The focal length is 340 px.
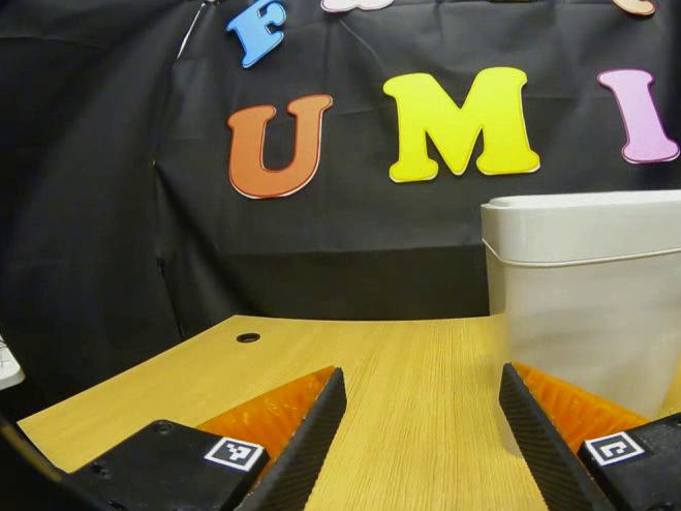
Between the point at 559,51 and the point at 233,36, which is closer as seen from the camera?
the point at 559,51

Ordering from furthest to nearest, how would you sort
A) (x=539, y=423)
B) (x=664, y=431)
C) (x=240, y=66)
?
1. (x=240, y=66)
2. (x=539, y=423)
3. (x=664, y=431)

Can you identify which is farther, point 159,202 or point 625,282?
point 159,202

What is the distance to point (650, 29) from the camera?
37.5cm

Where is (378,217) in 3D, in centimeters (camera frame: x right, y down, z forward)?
(8.1, -9.2, 70.2)

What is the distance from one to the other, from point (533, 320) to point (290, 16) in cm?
103.6

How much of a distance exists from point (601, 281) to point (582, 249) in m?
0.03

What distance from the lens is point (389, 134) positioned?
688 mm

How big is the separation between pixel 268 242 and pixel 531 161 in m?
0.64

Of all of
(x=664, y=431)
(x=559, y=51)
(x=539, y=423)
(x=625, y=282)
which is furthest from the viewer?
(x=559, y=51)

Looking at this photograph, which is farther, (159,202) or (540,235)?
(159,202)

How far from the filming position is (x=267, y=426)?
9.9cm

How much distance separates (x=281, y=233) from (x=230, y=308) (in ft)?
0.90

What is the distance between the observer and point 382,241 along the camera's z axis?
2.298 ft

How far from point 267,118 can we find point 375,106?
27.7 cm

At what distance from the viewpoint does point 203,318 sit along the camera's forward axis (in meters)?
0.85

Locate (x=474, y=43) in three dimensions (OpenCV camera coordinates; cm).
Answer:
(29.5, -59.8, 61.0)

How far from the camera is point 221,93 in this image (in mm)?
790

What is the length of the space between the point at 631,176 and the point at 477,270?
464 millimetres

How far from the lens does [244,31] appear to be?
76.4 cm

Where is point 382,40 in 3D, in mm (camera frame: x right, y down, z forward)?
(68, -609, 666)

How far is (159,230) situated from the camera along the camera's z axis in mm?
840

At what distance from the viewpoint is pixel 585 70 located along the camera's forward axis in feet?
1.76
